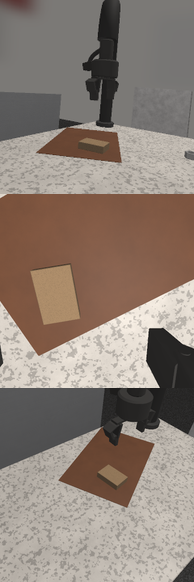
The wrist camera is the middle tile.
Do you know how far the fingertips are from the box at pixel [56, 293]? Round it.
Around 13 centimetres.
